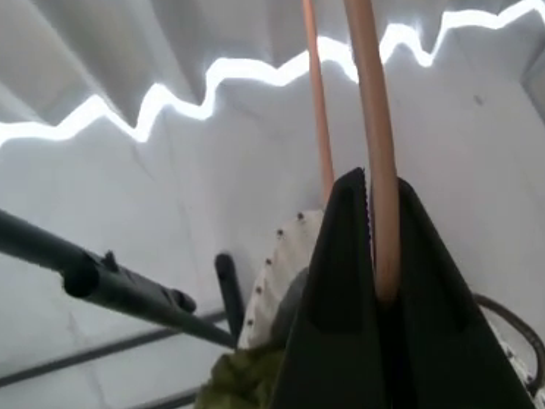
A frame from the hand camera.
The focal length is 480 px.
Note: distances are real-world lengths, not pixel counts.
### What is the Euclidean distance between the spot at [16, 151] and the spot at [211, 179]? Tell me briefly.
Just about 48.4 centimetres.

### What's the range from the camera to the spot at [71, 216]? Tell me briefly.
115.4 centimetres.

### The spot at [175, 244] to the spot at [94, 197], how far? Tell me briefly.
Approximately 23.0 centimetres.

